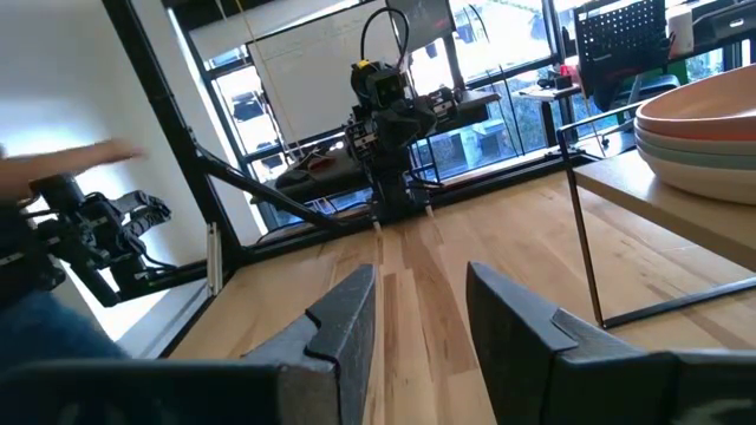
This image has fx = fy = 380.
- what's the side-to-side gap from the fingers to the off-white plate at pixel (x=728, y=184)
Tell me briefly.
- Should be 0.154 m right.
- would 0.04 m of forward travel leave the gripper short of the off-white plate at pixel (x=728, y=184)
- Yes.
